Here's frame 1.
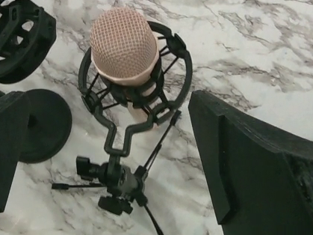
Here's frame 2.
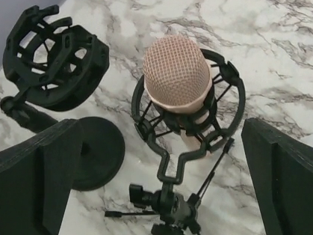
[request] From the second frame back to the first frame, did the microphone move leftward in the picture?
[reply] yes
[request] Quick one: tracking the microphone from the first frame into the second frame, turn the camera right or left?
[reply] right
